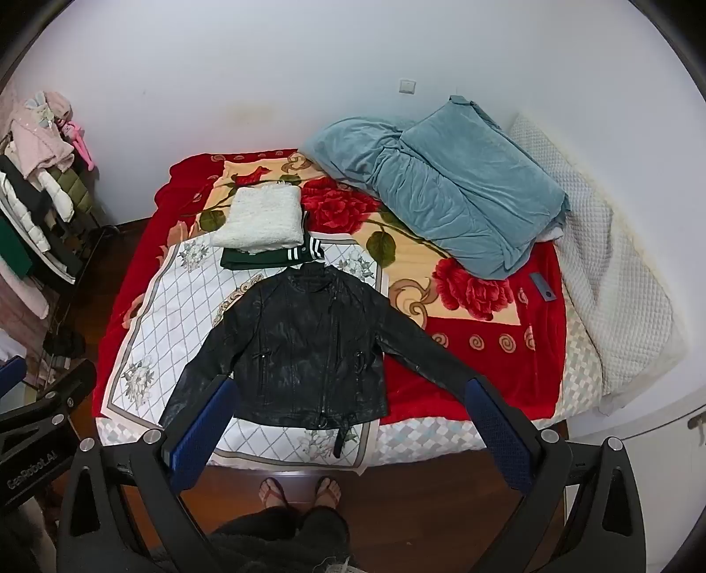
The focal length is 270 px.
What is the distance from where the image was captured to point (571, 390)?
29.96 inches

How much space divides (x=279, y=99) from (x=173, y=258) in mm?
1004

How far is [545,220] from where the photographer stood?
0.924m

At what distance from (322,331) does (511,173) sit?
101.7 cm

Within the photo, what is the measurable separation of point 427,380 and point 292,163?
4.186ft

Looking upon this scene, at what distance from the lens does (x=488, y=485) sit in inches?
38.86

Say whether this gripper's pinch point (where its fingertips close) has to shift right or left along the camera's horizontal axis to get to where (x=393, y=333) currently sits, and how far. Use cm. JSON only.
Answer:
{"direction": "right", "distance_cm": 12.2}

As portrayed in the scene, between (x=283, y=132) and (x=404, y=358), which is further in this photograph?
(x=283, y=132)

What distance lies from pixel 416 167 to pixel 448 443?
105.1cm

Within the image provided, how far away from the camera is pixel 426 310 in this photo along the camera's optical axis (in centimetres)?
93.1

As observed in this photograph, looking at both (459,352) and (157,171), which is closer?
(459,352)

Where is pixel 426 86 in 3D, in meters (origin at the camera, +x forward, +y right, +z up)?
(1.130, 0.406, 1.193)

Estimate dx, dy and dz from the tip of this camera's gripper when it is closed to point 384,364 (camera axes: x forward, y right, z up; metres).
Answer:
(0.662, 0.089, -0.163)

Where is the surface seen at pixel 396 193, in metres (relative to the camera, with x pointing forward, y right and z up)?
(1.059, 0.176, 0.438)

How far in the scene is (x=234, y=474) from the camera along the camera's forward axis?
92.9 cm

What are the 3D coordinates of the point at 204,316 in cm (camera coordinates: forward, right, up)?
(80.8, -50.4, -6.0)

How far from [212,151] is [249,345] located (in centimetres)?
129.5

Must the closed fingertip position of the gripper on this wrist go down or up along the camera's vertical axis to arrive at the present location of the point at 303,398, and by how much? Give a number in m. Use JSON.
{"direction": "down", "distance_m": 0.240}

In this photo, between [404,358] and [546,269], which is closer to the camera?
[404,358]

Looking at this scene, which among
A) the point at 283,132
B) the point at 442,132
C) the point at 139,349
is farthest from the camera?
the point at 283,132

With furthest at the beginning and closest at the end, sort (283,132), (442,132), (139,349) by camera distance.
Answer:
(283,132) > (442,132) > (139,349)

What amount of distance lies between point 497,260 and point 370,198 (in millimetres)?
627

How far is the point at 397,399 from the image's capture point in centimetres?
73.9

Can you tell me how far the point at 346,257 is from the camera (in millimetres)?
1015

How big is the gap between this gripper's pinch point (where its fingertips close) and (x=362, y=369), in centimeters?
66.8

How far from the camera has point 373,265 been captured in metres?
1.005

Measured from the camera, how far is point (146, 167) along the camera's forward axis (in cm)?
123.8
